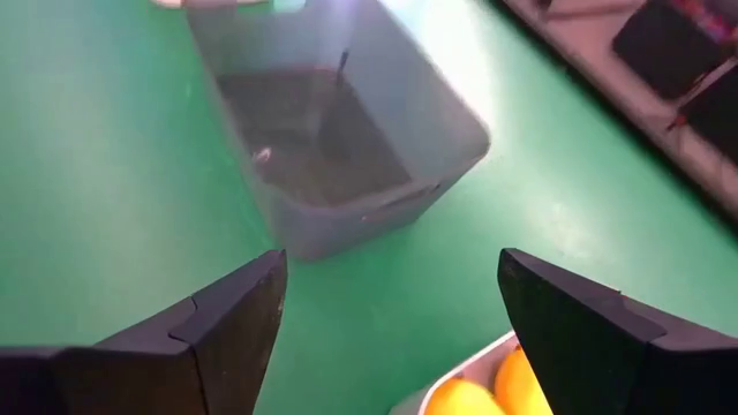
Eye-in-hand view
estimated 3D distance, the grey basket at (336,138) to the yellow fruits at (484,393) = 0.209 metres
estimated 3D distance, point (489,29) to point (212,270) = 0.433 metres
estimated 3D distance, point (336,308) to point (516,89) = 0.323 metres
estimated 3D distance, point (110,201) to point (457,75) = 0.336 metres
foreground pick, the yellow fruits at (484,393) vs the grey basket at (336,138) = The yellow fruits
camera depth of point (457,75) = 0.403 metres
